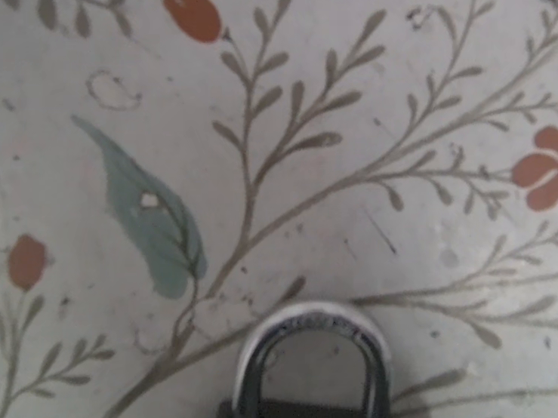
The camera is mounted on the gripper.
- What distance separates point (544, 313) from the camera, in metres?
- 0.088 m.
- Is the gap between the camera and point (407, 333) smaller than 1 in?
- Nope.
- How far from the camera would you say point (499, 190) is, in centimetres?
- 8.1 cm.
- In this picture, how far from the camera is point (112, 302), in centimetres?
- 9.2 cm.
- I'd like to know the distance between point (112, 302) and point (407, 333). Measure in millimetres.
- 52 mm.
